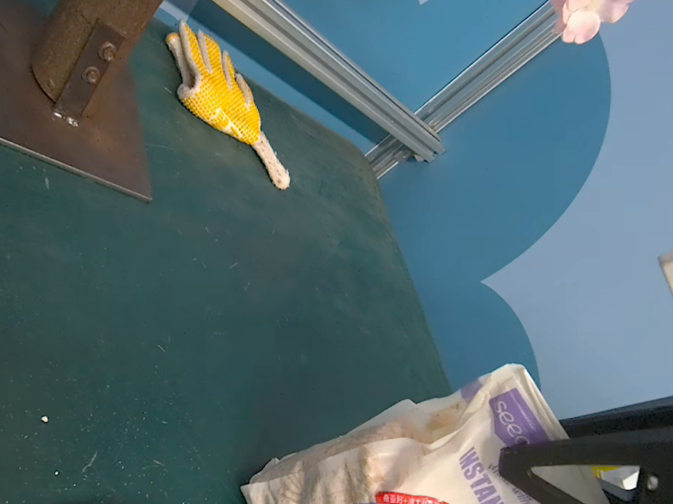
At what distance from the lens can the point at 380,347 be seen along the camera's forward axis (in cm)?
59.4

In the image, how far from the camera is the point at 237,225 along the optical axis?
47.5 centimetres

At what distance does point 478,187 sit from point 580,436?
1.903 ft

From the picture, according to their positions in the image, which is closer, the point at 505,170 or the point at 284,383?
the point at 284,383

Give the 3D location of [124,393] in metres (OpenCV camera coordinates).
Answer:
(-0.136, 0.084, 0.286)

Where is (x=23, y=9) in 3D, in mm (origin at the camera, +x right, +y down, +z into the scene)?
(-241, -172, 376)

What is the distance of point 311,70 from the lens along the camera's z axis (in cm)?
64.8

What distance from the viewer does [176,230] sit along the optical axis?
15.79 inches

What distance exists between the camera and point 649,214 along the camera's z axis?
0.700 metres

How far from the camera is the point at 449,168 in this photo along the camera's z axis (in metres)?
0.833

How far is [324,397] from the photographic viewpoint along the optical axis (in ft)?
1.505

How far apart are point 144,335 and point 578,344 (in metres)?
0.589

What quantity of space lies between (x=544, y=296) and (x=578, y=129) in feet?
0.680

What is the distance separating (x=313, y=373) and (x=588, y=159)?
491 millimetres

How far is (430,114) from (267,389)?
1.871 ft

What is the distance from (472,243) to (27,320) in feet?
2.140

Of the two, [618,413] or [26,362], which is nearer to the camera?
[26,362]

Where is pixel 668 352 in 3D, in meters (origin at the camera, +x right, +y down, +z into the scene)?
(0.387, 0.120, 0.659)

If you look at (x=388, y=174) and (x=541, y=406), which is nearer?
(x=541, y=406)

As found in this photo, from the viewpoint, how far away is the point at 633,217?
2.322 ft

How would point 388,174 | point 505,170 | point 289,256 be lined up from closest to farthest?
point 289,256, point 505,170, point 388,174

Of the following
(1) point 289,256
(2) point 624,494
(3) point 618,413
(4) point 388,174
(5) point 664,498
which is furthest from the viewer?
(4) point 388,174

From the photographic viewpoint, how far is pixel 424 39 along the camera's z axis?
0.746 metres
